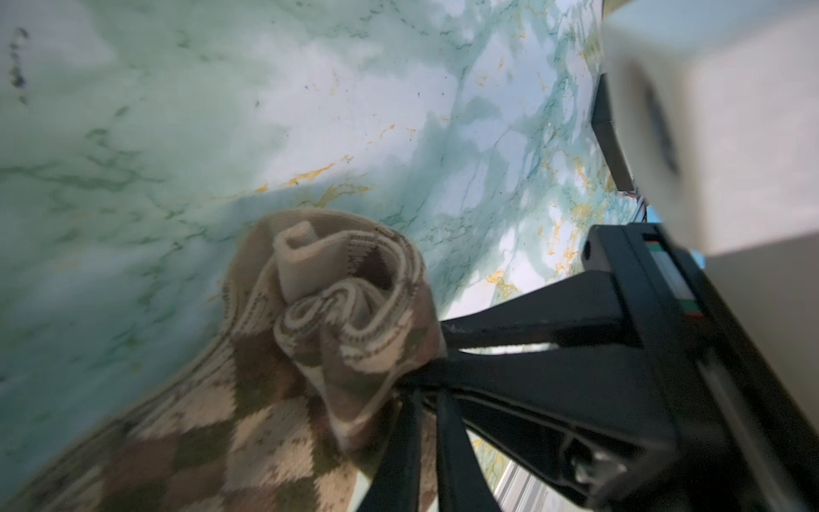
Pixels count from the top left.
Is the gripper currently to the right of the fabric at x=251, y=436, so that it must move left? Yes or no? Yes
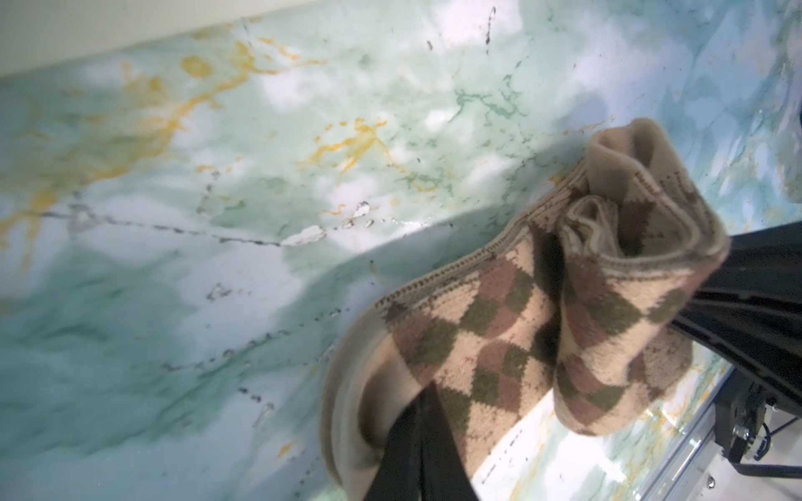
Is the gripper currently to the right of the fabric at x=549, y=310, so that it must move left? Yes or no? No
